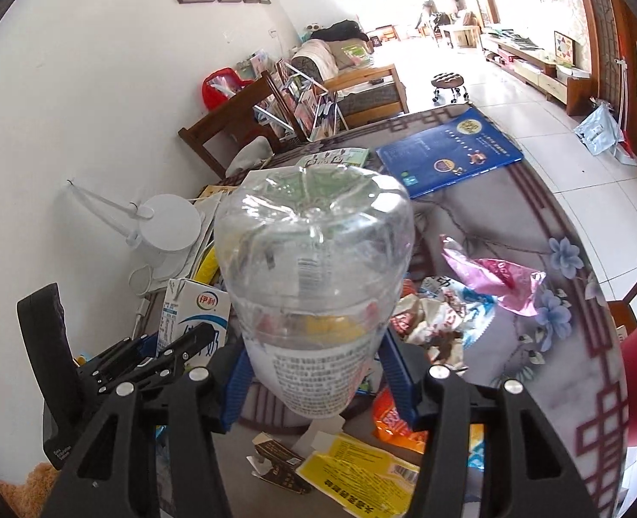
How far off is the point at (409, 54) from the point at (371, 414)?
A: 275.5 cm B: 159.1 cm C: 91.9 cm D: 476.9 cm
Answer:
D
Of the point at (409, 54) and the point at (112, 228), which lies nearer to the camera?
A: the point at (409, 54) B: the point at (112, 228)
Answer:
B
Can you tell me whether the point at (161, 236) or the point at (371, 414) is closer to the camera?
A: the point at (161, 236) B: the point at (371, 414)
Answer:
B
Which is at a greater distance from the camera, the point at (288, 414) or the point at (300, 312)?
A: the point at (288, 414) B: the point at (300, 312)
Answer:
A
